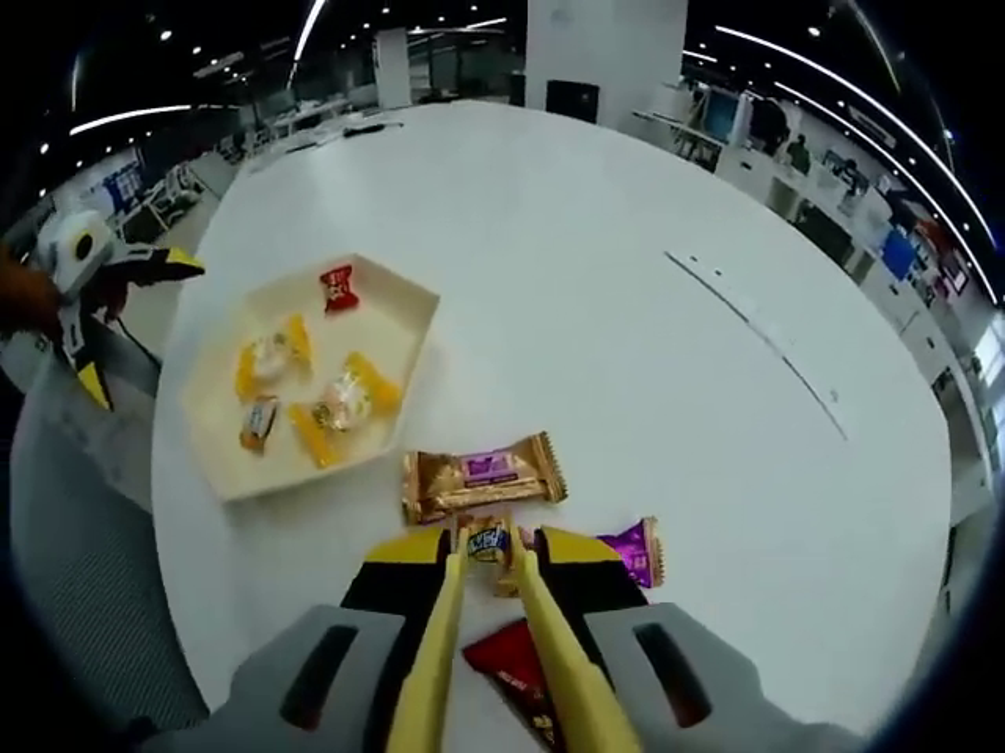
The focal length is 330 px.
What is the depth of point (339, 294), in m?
0.250
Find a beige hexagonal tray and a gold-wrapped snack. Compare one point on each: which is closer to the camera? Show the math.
Beige hexagonal tray: pixel (385, 328), depth ≈ 24.2 cm
Gold-wrapped snack: pixel (445, 485), depth ≈ 15.9 cm
Depths: 15.9 < 24.2
Closer to the camera: gold-wrapped snack
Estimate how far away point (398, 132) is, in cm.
74.3
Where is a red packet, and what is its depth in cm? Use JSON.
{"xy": [339, 297], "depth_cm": 25.1}
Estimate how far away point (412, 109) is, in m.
1.135
